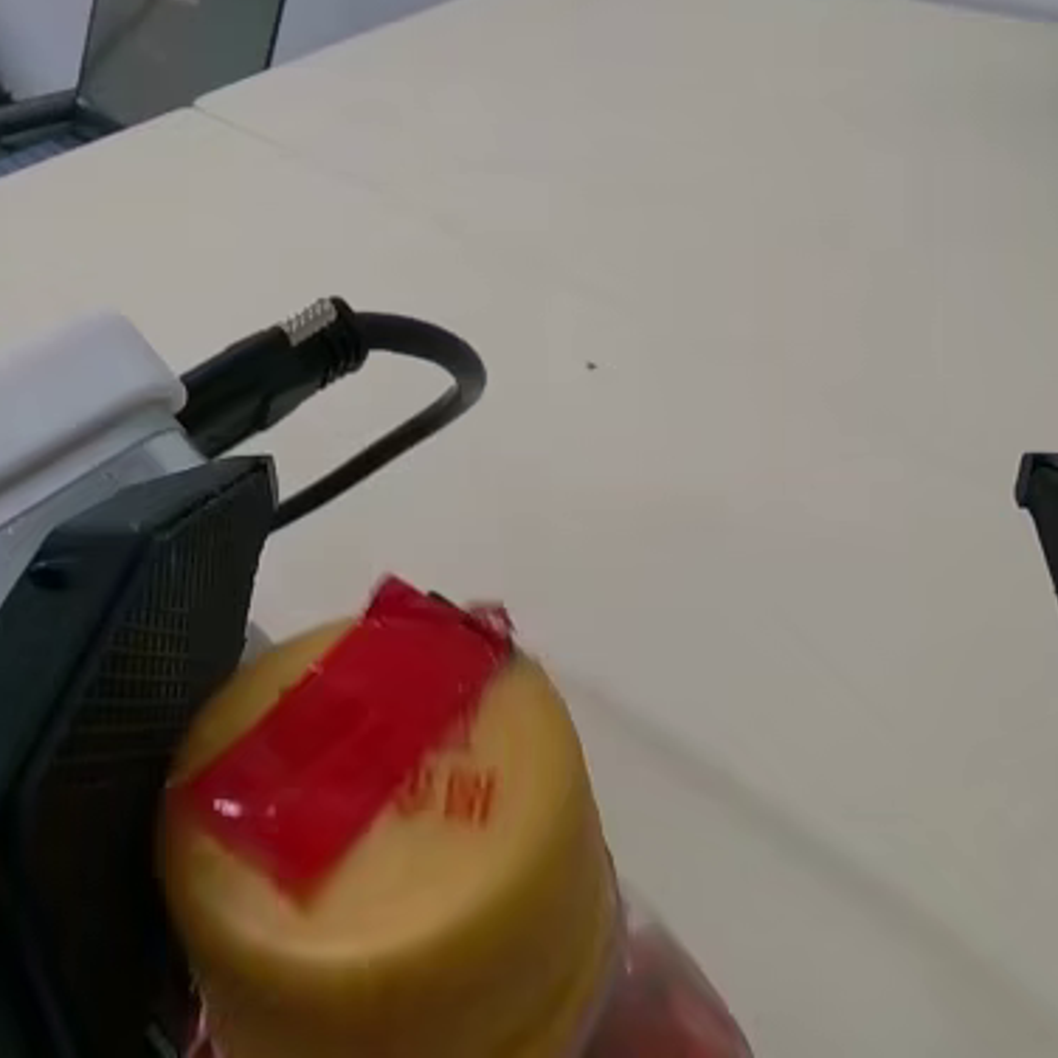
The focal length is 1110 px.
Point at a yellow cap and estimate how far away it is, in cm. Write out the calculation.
Pixel: (457, 938)
Edge pixels: (198, 975), (599, 835)
Size in the image = √((599 - 198)² + (975 - 835)²) = 425 px
Physical size ≈ 2.8 cm
Depth = focal length × physical size / size in the image = 1110 × 2.8 / 425 = 7.3 cm
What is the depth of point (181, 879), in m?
0.071
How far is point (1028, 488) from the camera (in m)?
0.104
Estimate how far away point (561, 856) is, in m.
0.074
